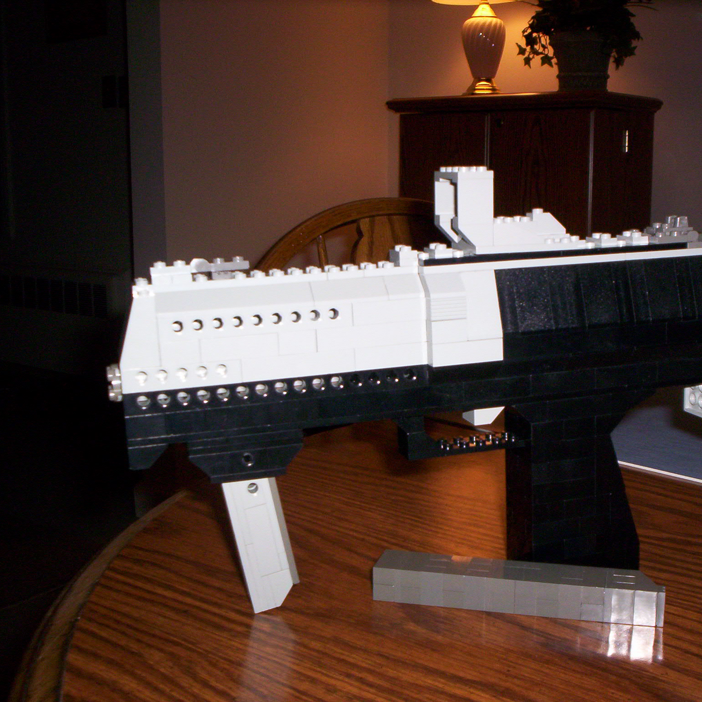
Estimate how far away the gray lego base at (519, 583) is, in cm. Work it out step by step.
Endpoints: (373, 574), (664, 600)
Physical size ~ 13.1 cm
Apparent size = sqrt((664 - 373)**2 + (600 - 574)**2) = 292 px
Focal length ~ 1010 px
Depth = focal length * physical size / apparent size = 1010 * 13.1 / 292 = 45.3 cm
